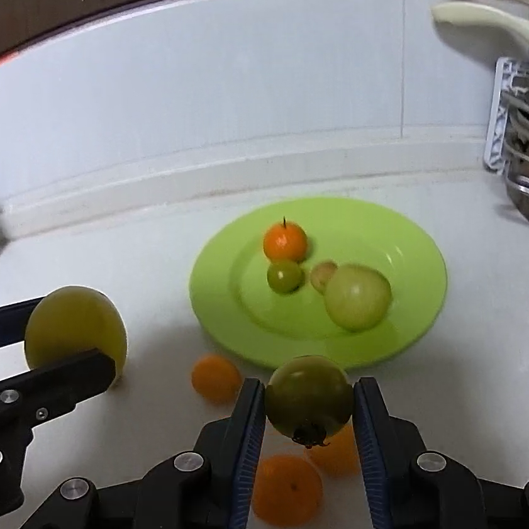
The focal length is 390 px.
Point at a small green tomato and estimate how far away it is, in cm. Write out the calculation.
Pixel: (308, 396)
Edge pixels: (274, 371), (343, 427)
Apparent size = √((343 - 274)² + (427 - 371)²) = 89 px
Real size ≈ 2.7 cm
Depth = focal length × real size / apparent size = 390 × 2.7 / 89 = 11.8 cm
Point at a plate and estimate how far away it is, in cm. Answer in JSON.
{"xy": [404, 317], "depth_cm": 28.5}
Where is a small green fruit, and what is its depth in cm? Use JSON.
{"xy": [285, 277], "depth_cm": 31.5}
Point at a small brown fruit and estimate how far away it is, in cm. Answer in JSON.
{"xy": [322, 275], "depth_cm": 30.9}
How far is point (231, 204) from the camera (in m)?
0.455
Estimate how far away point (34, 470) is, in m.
0.209
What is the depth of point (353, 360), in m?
0.258
